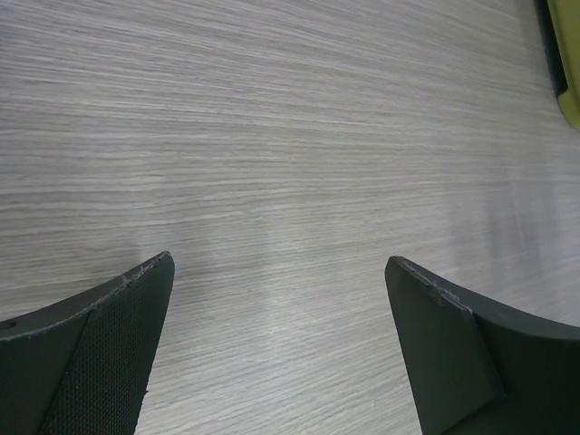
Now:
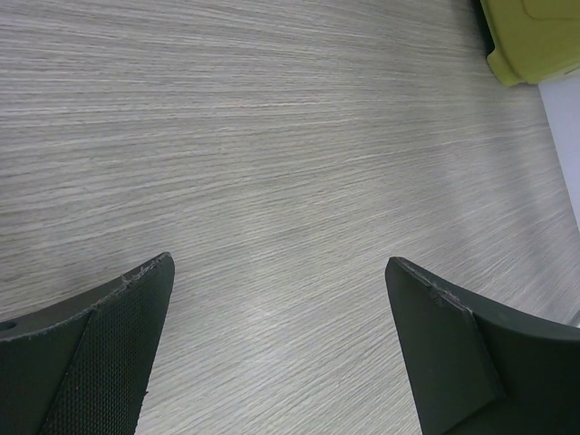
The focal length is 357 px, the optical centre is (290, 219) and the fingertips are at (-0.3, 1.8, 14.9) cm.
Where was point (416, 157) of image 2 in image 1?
[474, 189]
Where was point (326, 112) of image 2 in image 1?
[391, 135]
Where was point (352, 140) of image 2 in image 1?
[412, 165]
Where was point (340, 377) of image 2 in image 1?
[376, 396]
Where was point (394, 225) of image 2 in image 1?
[446, 253]
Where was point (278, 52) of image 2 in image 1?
[353, 73]
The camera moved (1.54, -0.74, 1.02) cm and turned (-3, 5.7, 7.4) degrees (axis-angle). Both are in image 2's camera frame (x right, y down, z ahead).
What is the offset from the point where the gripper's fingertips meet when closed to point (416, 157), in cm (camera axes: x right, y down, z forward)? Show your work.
Match in image 1: (474, 189)
Lens distortion: small, but the shift is too small to rely on once the turn is undone
Depth by eye ≈ 36.6 cm
Right of the camera = (x − centre x) × depth / focal length = (416 − 290) × 36.6 / 357 = 12.9 cm
Down from the camera = (y − centre y) × depth / focal length = (157 − 219) × 36.6 / 357 = -6.4 cm
Offset = (right, down, depth) − fingertips = (12.9, -6.4, 36.6) − (-0.3, 1.8, 14.9) = (13.2, -8.2, 21.7) cm
Between the fingers? no
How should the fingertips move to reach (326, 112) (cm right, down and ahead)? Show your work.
Match in image 1: (391, 135)
Lens distortion: small
Without the rotation = (391, 135) rotated by (3, -5.7, -7.4) degrees = (342, 107)
Disparity in x = 342 − 326 = 16 px
Pixels from centre = 342 − 290 = 52 px
Depth = (focal length × move right − pixels from centre × move ahead) / disparity = (357 × 1.54 − 52 × 1.02) / 16 = (549.78 − 53.04) / 16 = 496.74 / 16 = 31.0 cm
Right of the camera = (x − centre x) × depth / focal length = (326 − 290) × 31.0 / 357 = 3.1 cm
Down from the camera = (y − centre y) × depth / focal length = (112 − 219) × 31.0 / 357 = -9.3 cm
Offset = (right, down, depth) − fingertips = (3.1, -9.3, 31.0) − (-0.3, 1.8, 14.9) = (3.4, -11.1, 16.1) cm
Between the fingers? no
